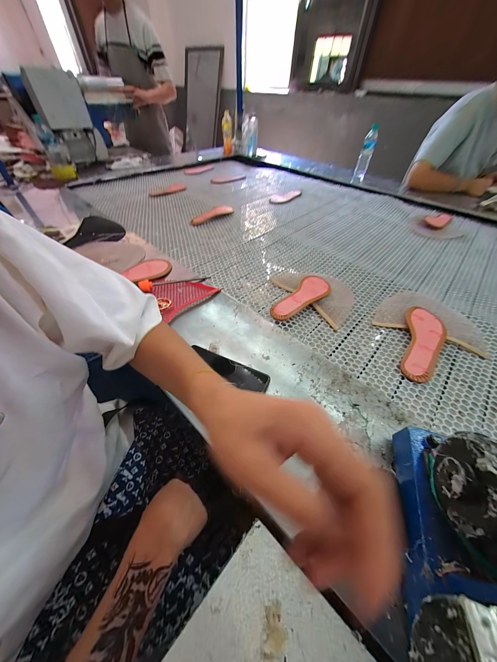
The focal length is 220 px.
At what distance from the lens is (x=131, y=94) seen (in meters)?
1.128

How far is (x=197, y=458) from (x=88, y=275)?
1.282ft

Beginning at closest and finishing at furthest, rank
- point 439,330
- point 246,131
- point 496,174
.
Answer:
point 439,330, point 496,174, point 246,131

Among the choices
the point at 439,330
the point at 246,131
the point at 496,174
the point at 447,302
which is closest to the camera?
the point at 439,330

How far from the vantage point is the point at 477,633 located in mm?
96

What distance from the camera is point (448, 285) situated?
0.645 m

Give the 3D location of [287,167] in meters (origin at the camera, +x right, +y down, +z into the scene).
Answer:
(0.266, -1.124, 1.500)

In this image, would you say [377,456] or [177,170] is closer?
[377,456]

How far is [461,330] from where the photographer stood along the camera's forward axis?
0.520 metres

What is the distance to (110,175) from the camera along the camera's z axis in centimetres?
112.9

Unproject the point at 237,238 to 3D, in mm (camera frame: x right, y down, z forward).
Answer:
(-39, -334, 792)

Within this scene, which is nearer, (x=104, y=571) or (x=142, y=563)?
(x=142, y=563)

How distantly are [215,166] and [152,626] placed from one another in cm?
184.5

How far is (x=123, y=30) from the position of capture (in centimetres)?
121.8

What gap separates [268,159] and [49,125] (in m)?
1.222

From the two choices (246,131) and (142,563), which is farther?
(246,131)

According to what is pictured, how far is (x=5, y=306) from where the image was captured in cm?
17.3

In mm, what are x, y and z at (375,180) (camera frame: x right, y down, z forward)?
(780, -920, 1338)

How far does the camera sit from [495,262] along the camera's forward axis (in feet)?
2.424

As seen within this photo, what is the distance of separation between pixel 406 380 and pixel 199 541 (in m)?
0.460

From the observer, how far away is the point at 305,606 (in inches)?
8.78

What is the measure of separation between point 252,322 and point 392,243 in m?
0.707

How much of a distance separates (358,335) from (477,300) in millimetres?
400
